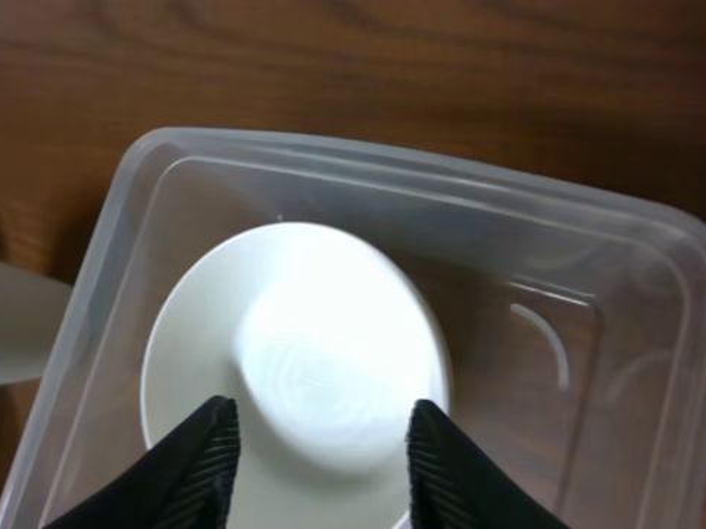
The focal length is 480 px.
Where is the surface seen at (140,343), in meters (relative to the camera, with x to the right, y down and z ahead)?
(-0.084, 0.031, 0.183)

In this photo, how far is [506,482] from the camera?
0.07m

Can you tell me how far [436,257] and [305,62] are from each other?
0.14 metres

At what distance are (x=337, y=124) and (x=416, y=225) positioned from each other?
0.338 feet

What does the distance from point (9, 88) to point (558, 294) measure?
16.54 inches

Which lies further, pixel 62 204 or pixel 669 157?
pixel 62 204

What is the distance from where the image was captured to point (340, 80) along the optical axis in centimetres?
25.9

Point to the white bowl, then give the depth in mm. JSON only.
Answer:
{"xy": [299, 346], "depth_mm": 208}

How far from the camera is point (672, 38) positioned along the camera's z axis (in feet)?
0.69

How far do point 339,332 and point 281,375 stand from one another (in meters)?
0.03

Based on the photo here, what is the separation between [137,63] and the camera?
31.5cm

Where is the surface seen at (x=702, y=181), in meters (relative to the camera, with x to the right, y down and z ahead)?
(0.138, -0.033, 0.198)

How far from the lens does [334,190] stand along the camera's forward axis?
0.511ft

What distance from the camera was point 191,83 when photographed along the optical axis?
0.966ft

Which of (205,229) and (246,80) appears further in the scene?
(246,80)

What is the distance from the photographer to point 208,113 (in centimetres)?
28.6

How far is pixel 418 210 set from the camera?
0.15m

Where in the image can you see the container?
(441,159)

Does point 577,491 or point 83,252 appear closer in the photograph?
point 577,491
